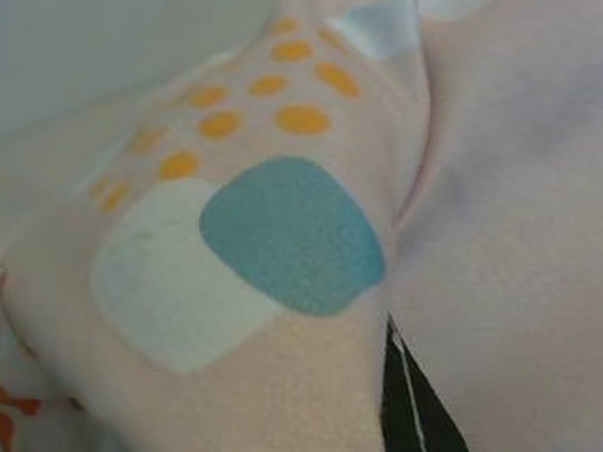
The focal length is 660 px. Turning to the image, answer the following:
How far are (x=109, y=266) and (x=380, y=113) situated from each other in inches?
2.13

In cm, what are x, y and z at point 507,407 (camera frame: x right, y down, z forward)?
(3.0, 2.6, 9.5)

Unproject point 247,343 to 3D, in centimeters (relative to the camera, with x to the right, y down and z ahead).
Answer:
(-0.6, 1.3, 6.9)

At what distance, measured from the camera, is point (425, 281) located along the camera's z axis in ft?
0.358

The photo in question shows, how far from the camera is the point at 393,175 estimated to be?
0.103m

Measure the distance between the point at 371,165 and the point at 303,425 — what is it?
4.4 centimetres

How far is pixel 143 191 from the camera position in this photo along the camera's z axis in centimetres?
9.0

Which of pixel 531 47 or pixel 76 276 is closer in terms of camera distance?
pixel 76 276

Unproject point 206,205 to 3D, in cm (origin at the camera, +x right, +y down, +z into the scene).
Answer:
(-1.2, -0.3, 8.5)

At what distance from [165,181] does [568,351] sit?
6.6cm

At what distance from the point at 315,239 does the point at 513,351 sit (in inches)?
1.76

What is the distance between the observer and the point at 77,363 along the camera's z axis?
0.072 meters

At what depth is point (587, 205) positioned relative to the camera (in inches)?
4.59

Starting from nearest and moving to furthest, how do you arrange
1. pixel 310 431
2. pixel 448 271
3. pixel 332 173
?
pixel 310 431, pixel 332 173, pixel 448 271

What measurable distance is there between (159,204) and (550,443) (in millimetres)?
62

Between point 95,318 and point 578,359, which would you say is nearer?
point 95,318

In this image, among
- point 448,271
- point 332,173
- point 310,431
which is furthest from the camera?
point 448,271

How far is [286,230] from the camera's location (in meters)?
0.078

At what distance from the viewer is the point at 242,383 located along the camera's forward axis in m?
0.067

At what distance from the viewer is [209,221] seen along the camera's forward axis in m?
0.082

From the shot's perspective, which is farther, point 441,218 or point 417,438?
point 441,218

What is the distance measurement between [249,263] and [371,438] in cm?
2.4

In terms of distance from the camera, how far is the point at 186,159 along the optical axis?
0.095 metres
